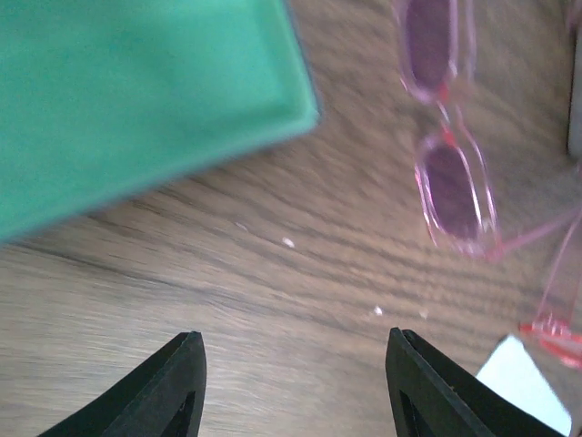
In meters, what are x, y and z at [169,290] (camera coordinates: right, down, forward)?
(-0.053, 0.030, 0.152)

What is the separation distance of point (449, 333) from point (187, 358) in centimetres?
19.2

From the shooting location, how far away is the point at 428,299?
0.212 metres

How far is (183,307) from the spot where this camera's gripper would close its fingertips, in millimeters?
78

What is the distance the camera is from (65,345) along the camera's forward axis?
0.454 feet

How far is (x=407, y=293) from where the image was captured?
8.06 inches

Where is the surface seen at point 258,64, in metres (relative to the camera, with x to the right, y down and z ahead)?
(-0.015, -0.067, 0.150)

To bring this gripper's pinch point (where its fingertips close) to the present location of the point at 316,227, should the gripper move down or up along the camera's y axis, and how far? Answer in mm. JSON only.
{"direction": "up", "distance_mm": 32}

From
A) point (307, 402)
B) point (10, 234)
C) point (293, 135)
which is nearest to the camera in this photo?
point (10, 234)

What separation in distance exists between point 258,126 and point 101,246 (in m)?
0.080

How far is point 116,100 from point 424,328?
0.652 ft

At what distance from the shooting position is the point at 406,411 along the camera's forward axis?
8.1 centimetres

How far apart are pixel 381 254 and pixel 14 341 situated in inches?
6.55

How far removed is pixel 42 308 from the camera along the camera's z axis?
13.4 cm

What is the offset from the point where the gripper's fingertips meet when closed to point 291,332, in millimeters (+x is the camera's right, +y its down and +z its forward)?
(-2, 21, 83)

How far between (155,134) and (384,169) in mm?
113

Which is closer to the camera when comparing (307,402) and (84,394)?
(84,394)

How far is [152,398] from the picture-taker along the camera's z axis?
0.062 metres

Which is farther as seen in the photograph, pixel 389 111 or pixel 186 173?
pixel 389 111

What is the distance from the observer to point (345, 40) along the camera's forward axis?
0.169m

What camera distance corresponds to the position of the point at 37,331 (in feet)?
0.440

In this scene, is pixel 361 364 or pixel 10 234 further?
pixel 361 364

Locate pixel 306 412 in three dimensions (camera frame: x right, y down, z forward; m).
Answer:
(0.006, 0.101, 0.188)

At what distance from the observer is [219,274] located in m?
0.160

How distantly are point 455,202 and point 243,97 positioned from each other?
0.452ft

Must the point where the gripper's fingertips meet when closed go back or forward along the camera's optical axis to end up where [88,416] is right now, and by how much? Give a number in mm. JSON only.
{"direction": "back", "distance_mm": 41}

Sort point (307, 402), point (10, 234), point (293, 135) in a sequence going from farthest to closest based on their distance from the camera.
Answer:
point (307, 402) > point (293, 135) > point (10, 234)
